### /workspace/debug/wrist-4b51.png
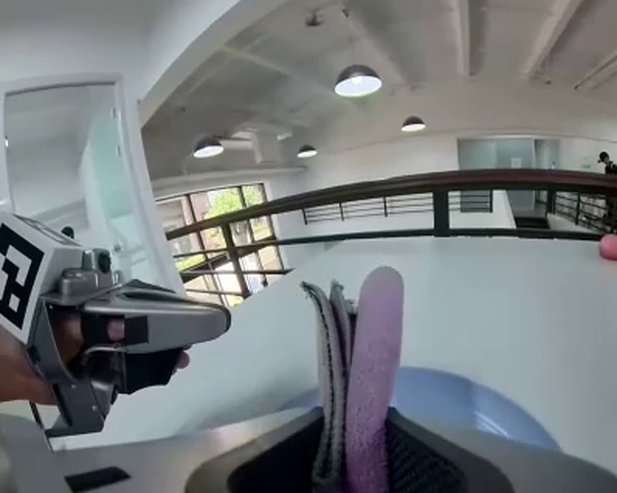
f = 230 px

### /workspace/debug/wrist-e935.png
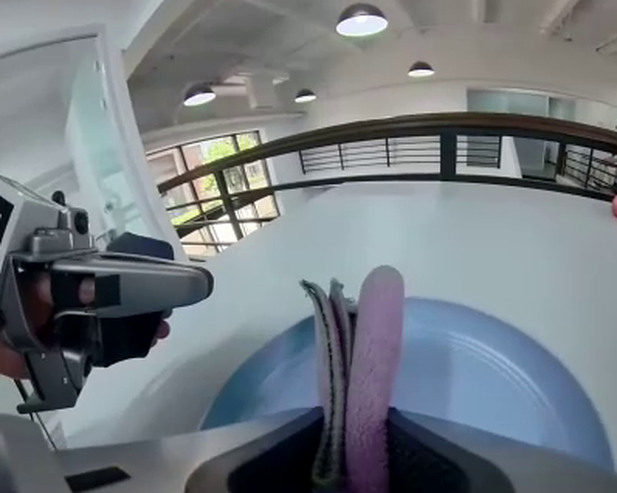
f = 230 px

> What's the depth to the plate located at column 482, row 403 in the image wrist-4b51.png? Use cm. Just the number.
13.1
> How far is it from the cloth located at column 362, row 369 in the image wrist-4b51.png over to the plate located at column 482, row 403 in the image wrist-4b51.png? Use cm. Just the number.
14.8
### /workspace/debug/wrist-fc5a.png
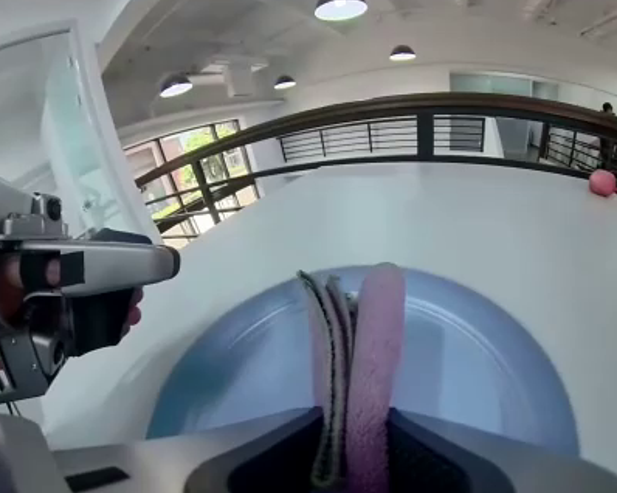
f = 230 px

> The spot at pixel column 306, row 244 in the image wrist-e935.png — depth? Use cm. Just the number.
45.9
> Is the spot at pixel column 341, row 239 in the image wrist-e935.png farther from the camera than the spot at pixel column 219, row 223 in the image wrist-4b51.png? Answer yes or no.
No
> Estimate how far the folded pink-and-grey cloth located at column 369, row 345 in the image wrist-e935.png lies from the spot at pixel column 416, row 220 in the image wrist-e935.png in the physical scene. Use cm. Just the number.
42.7
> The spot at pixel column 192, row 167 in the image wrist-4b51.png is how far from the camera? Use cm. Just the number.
506.7
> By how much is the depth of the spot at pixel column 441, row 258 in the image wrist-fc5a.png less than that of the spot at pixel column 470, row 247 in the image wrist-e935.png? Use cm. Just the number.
6.0
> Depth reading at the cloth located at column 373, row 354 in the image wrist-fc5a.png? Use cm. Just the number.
9.3
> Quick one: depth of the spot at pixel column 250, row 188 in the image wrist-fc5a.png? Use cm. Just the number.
669.4
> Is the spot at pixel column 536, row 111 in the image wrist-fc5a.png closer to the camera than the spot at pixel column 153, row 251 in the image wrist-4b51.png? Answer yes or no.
Yes
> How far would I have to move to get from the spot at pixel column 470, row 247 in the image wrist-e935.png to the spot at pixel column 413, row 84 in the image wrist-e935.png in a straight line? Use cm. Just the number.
642.6
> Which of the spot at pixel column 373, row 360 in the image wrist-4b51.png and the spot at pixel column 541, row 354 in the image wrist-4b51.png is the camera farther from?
spot at pixel column 541, row 354 in the image wrist-4b51.png
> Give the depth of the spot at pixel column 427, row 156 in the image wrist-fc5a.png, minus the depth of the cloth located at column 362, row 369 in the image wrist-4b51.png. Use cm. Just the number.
70.7
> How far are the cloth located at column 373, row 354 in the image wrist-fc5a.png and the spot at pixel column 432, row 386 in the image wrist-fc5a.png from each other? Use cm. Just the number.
7.7
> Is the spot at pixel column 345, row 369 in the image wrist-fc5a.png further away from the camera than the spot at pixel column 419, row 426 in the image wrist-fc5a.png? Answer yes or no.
Yes
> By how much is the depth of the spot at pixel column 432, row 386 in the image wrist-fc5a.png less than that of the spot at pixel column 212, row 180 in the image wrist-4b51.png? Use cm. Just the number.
535.6
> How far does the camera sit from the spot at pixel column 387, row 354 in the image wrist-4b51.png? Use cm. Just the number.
9.1
